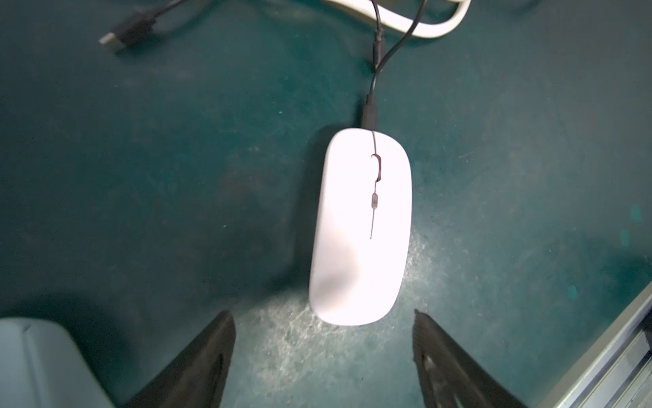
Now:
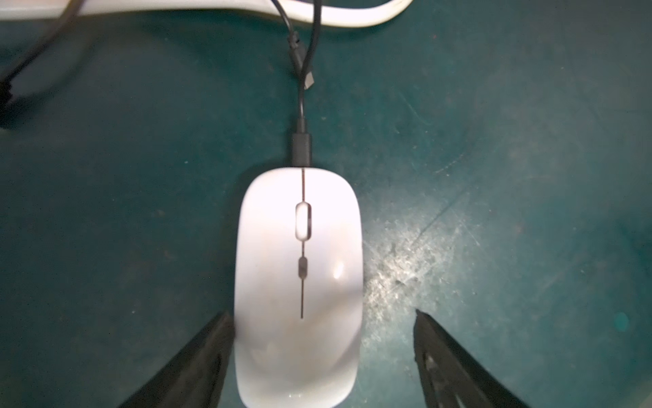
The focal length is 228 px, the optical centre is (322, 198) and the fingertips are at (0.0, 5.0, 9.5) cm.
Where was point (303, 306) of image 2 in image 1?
[373, 229]
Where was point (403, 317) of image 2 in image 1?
[426, 264]
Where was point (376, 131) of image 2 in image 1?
[421, 118]
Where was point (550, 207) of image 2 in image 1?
[532, 198]
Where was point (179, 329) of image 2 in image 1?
[259, 246]
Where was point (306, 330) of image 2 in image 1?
[374, 248]
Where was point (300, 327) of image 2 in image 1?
[370, 244]
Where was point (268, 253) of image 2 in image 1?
[348, 187]
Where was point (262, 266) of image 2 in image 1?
[346, 195]
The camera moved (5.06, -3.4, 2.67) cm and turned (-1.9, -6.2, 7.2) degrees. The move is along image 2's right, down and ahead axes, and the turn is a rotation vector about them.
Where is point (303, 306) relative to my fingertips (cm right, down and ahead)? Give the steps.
Same point in image 1: (373, 229)
Lens distortion: small
Corrected for the turn = (373, 229) rotated by (1.9, 6.2, -7.2) degrees = (403, 214)
Parallax in x = 403 − 303 = 100 px
Pixels from centre = 403 − 322 = 81 px
Depth = (focal length × move right − pixels from centre × move ahead) / parallax = (228 × 5.06 − 81 × 2.67) / 100 = (1153.68 − 216.27) / 100 = 937.41 / 100 = 9.4 cm
Right of the camera ≈ -0.8 cm
Down from the camera ≈ 4.1 cm
From the fingertips = (right, down, depth) − fingertips = (-0.8, 4.1, 9.4) − (0.0, 5.0, 9.5) = (-0.8, -0.9, -0.1) cm
Between the fingers? yes
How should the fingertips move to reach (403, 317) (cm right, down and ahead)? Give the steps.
Same point in image 1: (426, 264)
Lens distortion: small
Corrected for the turn = (426, 264) rotated by (1.9, 6.2, -7.2) degrees = (464, 244)
Parallax in y = 244 − 317 = -73 px
Pixels from centre = 244 − 198 = 46 px
Depth = (focal length × move down − pixels from centre × move ahead) / parallax = (228 × (-3.4) − 46 × 2.67) / (-73) = (-775.2 − 122.82) / (-73) = -898.02 / (-73) = 12.3 cm
Right of the camera ≈ 4.4 cm
Down from the camera ≈ 6.0 cm
From the fingertips = (right, down, depth) − fingertips = (4.4, 6.0, 12.3) − (0.0, 5.0, 9.5) = (4.4, 1.0, 2.8) cm
Between the fingers? no
